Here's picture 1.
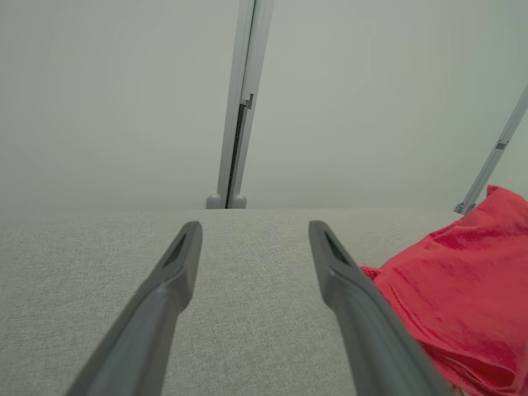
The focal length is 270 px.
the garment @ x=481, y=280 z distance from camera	224 mm
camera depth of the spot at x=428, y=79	796 mm
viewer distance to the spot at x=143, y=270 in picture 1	250 mm
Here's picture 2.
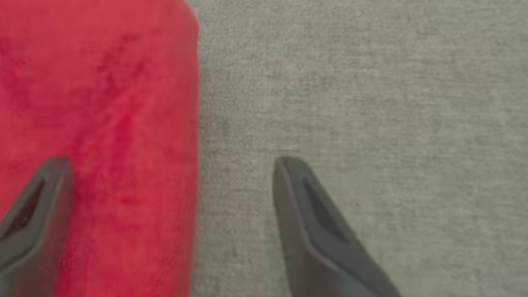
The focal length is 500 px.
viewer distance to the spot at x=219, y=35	167 mm
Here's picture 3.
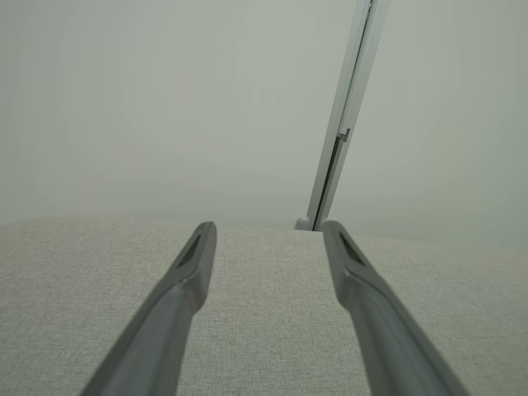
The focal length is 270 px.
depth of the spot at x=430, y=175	761 mm
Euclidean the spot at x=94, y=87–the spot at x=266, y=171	444 mm
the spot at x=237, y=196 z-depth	754 mm
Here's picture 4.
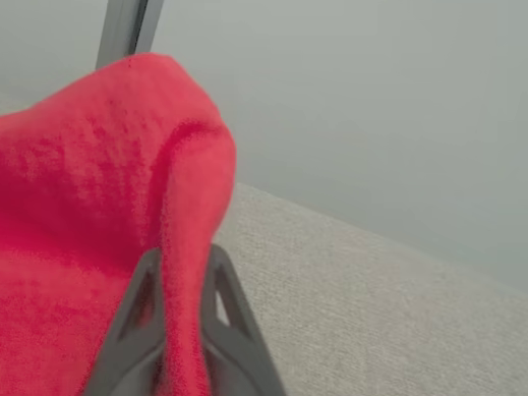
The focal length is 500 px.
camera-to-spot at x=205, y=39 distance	619 mm
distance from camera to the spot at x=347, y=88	638 mm
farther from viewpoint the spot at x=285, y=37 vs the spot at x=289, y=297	the spot at x=285, y=37
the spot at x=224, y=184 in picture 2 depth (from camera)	125 mm
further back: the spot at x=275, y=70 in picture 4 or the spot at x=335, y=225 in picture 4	the spot at x=275, y=70 in picture 4
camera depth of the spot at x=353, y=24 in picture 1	659 mm
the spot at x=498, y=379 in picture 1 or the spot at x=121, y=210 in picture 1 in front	the spot at x=498, y=379 in picture 1
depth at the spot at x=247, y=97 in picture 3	657 mm
